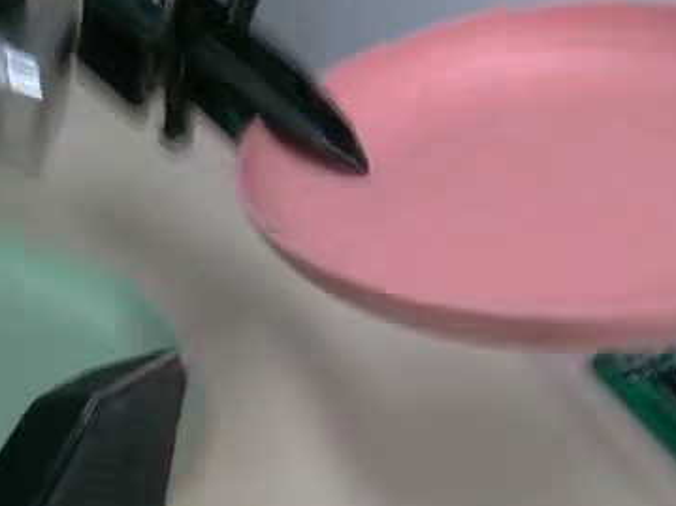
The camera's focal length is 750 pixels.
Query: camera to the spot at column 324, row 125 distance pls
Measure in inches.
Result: 11.0 in
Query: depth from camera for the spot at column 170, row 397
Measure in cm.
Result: 9.7 cm
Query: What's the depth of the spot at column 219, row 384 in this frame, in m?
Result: 0.393 m
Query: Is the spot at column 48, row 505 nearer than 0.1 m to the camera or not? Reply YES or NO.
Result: YES
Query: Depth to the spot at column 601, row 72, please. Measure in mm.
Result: 309 mm
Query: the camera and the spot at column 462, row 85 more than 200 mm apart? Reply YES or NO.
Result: YES
